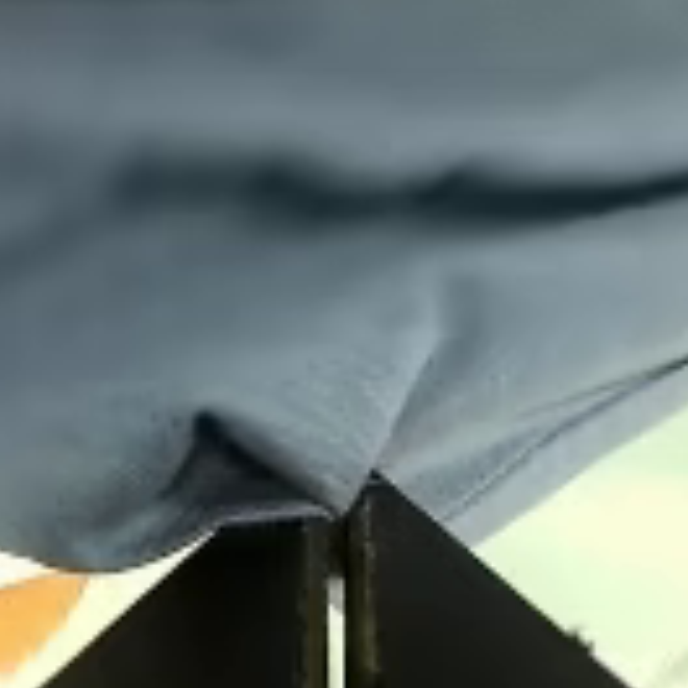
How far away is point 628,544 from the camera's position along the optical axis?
1.230 ft

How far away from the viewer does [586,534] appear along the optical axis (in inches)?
14.04

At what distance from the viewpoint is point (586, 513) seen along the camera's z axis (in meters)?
0.35

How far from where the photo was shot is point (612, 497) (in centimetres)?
35.9

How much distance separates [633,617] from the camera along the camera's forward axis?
1.293 feet

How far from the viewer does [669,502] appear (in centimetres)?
38.3
